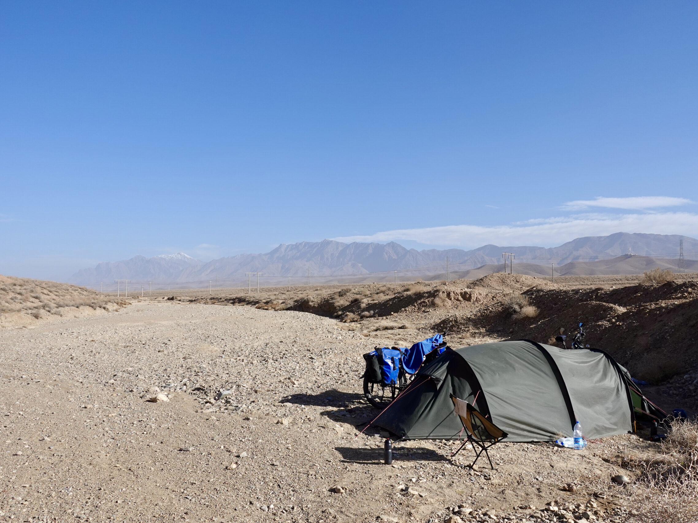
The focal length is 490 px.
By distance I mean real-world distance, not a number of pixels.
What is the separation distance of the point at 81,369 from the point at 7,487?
9.23 metres

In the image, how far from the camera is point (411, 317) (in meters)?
30.4

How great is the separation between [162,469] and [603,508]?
19.8 ft

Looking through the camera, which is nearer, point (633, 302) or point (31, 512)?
point (31, 512)

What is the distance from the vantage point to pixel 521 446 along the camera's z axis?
8.46 m

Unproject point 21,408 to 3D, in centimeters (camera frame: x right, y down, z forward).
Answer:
(-682, 308, 1028)

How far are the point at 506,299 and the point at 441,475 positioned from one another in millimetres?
21711

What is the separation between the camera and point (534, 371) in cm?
935

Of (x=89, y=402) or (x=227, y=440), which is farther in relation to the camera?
(x=89, y=402)

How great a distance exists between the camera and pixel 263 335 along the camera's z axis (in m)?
23.6

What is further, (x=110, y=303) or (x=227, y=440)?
(x=110, y=303)

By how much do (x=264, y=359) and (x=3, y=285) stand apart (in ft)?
114

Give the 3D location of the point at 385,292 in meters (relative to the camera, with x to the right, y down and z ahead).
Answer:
(3.14, 2.75, 42.20)

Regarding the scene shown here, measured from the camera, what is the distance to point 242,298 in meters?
64.2

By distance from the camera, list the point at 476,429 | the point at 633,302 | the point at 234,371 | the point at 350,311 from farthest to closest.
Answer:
1. the point at 350,311
2. the point at 633,302
3. the point at 234,371
4. the point at 476,429

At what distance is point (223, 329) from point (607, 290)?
1954 cm

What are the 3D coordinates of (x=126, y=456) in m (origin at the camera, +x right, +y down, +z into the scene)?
(-3.50, 3.07, 7.73)

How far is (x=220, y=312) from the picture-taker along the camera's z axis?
1485 inches

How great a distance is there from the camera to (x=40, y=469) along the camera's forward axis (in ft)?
23.3

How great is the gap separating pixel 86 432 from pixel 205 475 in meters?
3.20

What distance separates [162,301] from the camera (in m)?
65.6

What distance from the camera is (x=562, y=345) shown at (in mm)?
19197

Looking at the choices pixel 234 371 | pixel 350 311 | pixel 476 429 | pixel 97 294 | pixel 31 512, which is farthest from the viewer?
pixel 97 294
